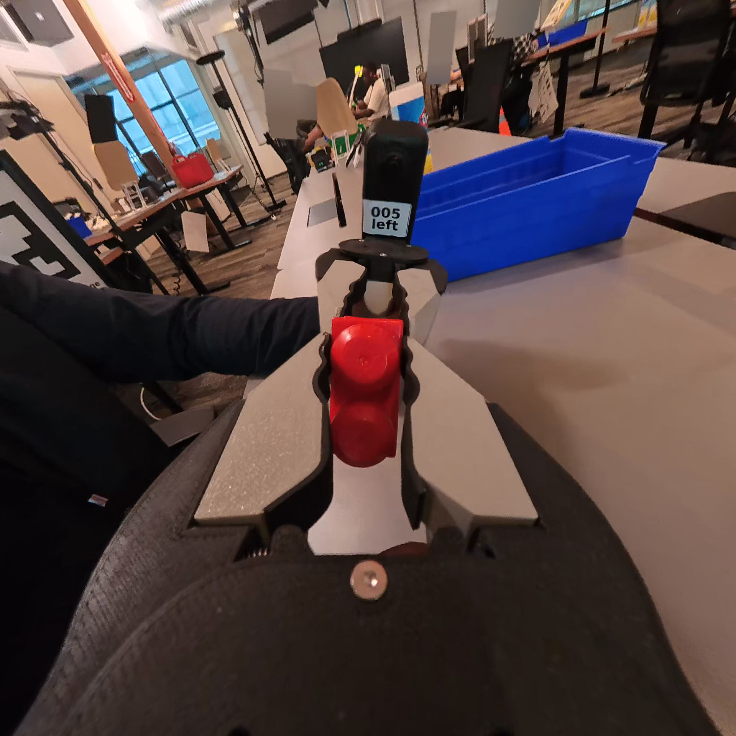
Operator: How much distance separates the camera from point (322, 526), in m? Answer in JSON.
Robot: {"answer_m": 0.240}
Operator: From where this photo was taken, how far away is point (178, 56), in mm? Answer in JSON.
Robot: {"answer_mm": 4659}
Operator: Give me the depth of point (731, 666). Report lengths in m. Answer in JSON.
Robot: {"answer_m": 0.139}
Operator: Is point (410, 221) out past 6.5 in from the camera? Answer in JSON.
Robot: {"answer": true}
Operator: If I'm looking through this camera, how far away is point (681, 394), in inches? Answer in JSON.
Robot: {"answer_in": 9.3}
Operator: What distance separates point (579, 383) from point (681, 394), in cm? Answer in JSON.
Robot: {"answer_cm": 6.5}
